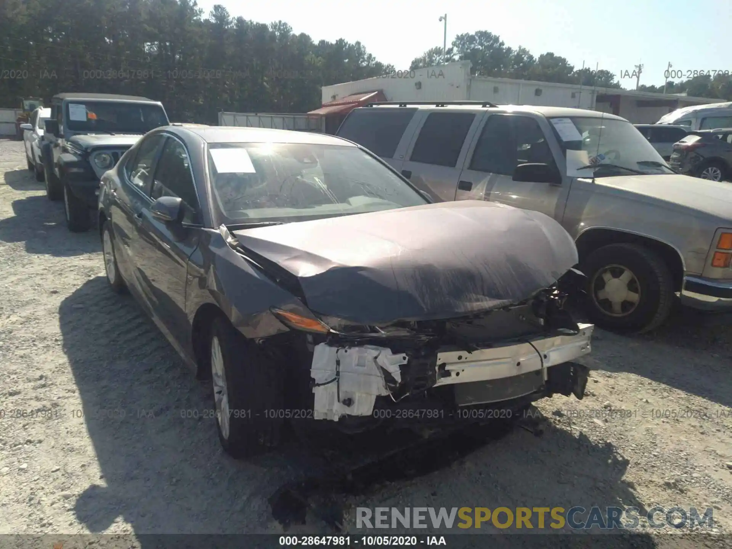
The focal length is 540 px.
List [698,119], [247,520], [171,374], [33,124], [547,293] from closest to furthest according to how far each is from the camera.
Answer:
[247,520] → [547,293] → [171,374] → [33,124] → [698,119]

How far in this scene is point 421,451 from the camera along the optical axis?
2785 mm

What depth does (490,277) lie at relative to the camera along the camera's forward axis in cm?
255

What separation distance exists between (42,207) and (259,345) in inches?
361

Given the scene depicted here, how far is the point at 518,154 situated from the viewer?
545 cm

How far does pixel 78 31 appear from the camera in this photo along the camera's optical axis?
43656mm

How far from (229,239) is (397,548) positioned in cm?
171

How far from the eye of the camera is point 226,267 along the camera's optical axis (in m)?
2.68

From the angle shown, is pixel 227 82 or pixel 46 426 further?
pixel 227 82

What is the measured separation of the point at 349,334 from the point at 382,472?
79 cm

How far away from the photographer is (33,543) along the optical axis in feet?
7.73

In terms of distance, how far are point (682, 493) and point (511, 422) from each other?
2.99 ft

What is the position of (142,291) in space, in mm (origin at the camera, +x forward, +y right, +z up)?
(4172, -1736, -129)

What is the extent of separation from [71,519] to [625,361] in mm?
3911

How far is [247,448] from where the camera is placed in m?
2.76

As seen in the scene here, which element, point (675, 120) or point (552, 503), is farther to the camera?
point (675, 120)

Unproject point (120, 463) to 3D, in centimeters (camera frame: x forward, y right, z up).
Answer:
(292, -133, -102)

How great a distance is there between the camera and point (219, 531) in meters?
2.44

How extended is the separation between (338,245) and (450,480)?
1.36 m

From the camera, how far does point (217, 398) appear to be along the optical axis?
2939 millimetres

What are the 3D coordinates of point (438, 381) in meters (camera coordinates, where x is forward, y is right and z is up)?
(2.41, 0.32, -0.48)

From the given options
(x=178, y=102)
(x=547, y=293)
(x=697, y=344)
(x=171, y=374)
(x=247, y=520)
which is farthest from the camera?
(x=178, y=102)

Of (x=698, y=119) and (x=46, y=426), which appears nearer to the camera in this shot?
(x=46, y=426)
